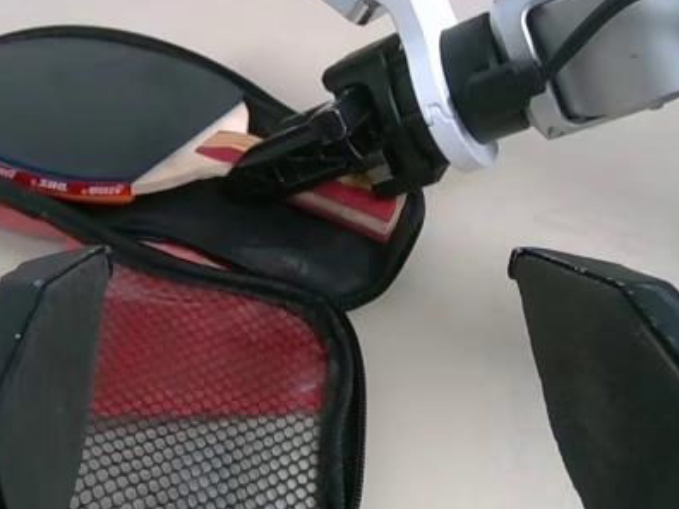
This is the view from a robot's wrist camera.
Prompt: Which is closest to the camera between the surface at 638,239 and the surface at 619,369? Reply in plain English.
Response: Out of the surface at 638,239 and the surface at 619,369, closest to the camera is the surface at 619,369.

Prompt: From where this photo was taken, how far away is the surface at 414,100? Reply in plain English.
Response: The depth at the surface at 414,100 is 9.7 in.

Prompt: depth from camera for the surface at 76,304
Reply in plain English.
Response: From the lens, the surface at 76,304 is about 3.4 in away.

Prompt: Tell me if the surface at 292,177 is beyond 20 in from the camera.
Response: no

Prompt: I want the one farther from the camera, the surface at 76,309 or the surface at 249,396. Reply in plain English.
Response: Depth comparison of the surface at 76,309 and the surface at 249,396: the farther is the surface at 249,396.

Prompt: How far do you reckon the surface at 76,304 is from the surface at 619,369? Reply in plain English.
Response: Going straight from the surface at 76,304 to the surface at 619,369 covers 2.6 in.

